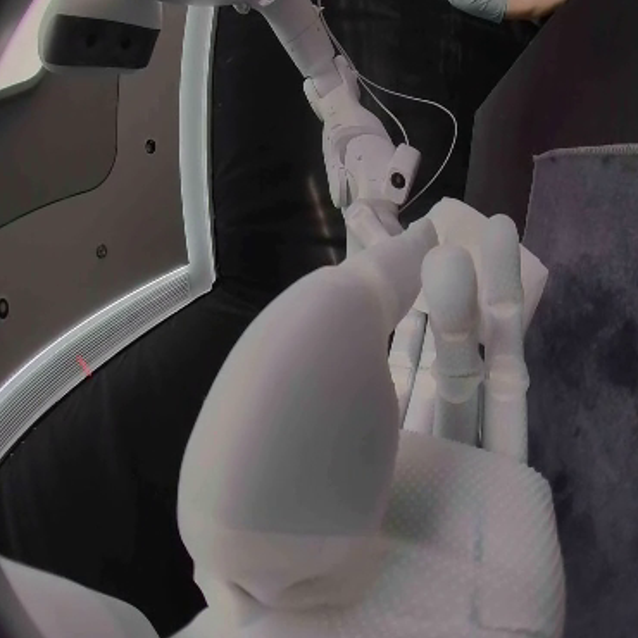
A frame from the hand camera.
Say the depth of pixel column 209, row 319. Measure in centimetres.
130.2

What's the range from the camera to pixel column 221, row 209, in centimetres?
136.7

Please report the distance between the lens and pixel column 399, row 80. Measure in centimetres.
82.1

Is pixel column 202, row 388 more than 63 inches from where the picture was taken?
No

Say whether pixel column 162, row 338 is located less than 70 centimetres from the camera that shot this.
No

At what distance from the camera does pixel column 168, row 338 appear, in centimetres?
118.1

